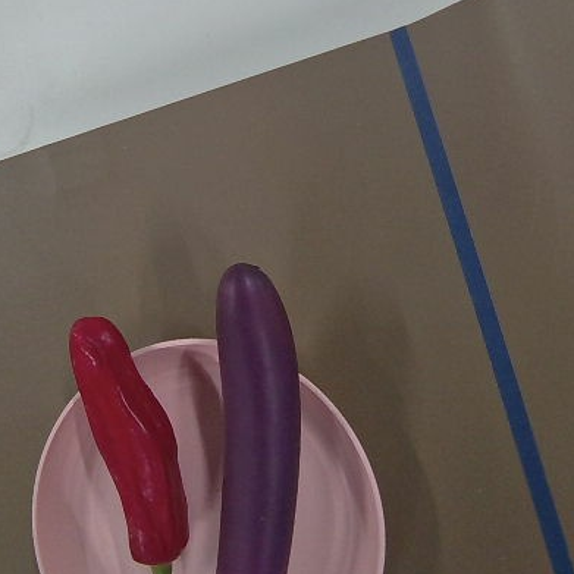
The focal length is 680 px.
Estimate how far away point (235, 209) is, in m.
0.415
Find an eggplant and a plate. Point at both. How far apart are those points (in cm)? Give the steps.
Eggplant: at (254, 332), depth ≈ 33.2 cm
Plate: at (78, 526), depth ≈ 41.0 cm
Gap across the image ≈ 16.4 cm
Depth gap = 41.0 − 33.2 = 7.8 cm
Straight-line distance = √(gap across the image² + depth gap²) = √(16.4² + 7.8²) = 18.2 cm
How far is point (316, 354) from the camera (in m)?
0.395
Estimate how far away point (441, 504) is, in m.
0.372
